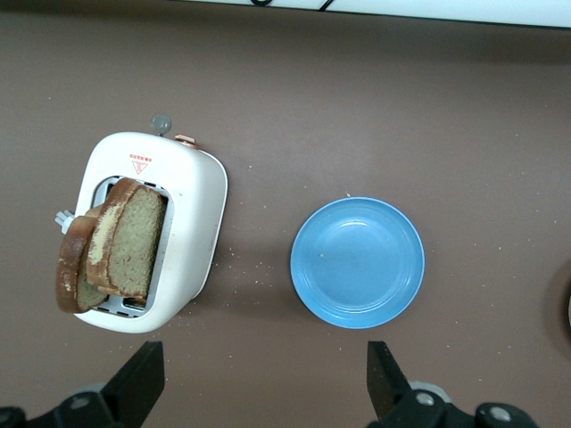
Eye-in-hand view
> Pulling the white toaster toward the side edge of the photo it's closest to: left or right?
Left
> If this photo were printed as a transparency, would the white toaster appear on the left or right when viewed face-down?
Right
